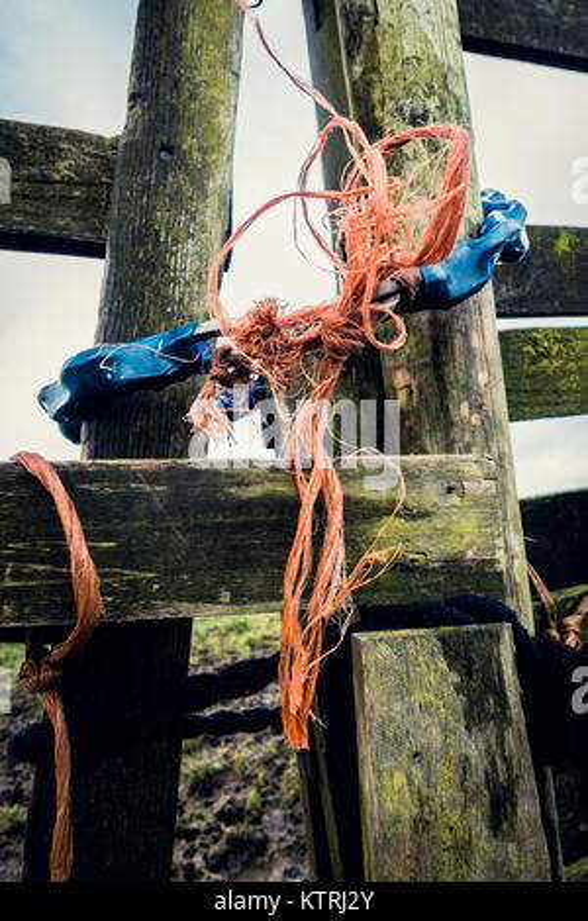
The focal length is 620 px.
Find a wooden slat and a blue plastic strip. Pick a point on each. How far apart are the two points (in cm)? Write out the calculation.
Wooden slat: at (445, 759), depth ≈ 43.3 cm
Blue plastic strip: at (122, 375), depth ≈ 55.0 cm
Offset across the image ≈ 38.7 cm
Depth offset = 55.0 - 43.3 = 11.7 cm
Total distance = √(offset across the image² + depth offset²) = √(38.7² + 11.7²) = 40.4 cm
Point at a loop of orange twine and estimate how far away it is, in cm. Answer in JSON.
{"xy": [53, 661], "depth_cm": 44.2}
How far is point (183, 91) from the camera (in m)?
0.723
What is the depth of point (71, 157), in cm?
69.5
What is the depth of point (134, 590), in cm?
43.3
